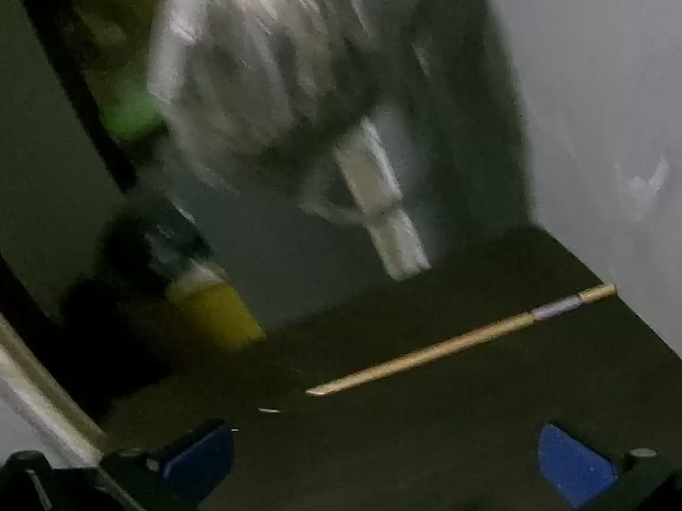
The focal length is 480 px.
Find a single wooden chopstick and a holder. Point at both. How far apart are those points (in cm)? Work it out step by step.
Single wooden chopstick: at (464, 339), depth ≈ 35.5 cm
Holder: at (283, 41), depth ≈ 26.7 cm
Difference across the image ≈ 23.0 cm
Depth difference = 35.5 − 26.7 = 8.8 cm
Total distance = √(difference across the image² + depth difference²) = √(23.0² + 8.8²) = 24.6 cm
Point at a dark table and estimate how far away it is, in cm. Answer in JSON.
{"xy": [445, 442], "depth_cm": 29.2}
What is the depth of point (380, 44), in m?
0.29
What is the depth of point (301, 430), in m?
0.34
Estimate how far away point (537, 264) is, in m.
0.39
